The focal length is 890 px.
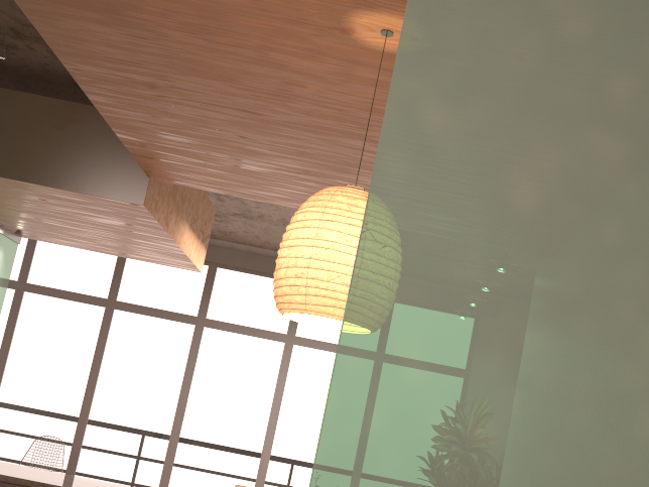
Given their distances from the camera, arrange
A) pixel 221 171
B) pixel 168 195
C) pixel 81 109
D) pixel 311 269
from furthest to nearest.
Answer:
pixel 168 195 > pixel 81 109 > pixel 221 171 > pixel 311 269

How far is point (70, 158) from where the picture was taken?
5.83 m

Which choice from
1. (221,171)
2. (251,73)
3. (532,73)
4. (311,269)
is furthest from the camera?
(221,171)

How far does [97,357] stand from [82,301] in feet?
2.13

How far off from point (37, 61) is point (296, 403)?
5.05 meters

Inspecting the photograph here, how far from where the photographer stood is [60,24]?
3709 millimetres

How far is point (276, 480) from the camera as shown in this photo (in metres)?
9.60

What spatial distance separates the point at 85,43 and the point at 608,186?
3.88 m

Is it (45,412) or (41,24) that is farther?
(45,412)

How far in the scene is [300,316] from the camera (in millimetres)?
3063

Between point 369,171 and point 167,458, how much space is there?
603 centimetres

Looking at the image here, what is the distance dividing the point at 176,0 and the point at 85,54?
2.81 feet

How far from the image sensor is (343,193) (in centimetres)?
288

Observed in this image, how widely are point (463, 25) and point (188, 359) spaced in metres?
9.93

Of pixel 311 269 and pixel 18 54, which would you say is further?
pixel 18 54

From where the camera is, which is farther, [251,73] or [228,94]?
[228,94]

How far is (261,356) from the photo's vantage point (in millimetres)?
9912

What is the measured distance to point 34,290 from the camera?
1016 cm

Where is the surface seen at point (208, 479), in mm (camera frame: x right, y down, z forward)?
(-1276, 2574, 9619)

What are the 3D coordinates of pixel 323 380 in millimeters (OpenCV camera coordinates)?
(-8, 1525, 9827)

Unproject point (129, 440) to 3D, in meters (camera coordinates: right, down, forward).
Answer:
(-2.14, 2.16, 9.75)

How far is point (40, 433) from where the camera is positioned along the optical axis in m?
9.80

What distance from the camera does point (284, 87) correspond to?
3815 mm
